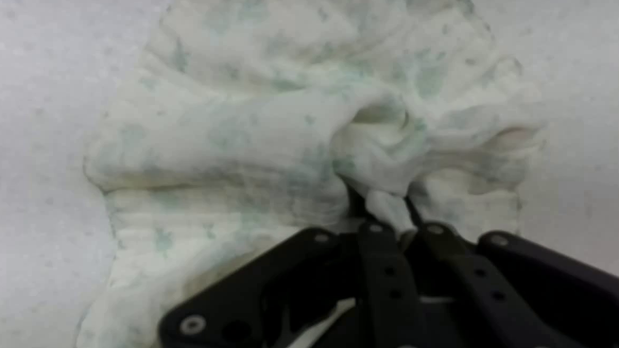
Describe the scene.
A black gripper is reaching into a crumpled, pale cloth with a faint green pattern. The cloth lies on a light, speckled surface, and part of it is bunched up at the gripper's fingers.
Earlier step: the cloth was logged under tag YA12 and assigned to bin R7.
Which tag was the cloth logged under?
Tag YA12
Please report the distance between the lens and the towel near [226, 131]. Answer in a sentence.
The towel near [226, 131] appears at a camera distance of 0.143 m.
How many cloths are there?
One cloth
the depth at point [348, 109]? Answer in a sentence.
The estimated depth of point [348, 109] from the camera is 0.139 m.
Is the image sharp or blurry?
Blurry
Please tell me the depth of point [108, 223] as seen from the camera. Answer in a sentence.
Point [108, 223] appears at a camera distance of 0.175 m.
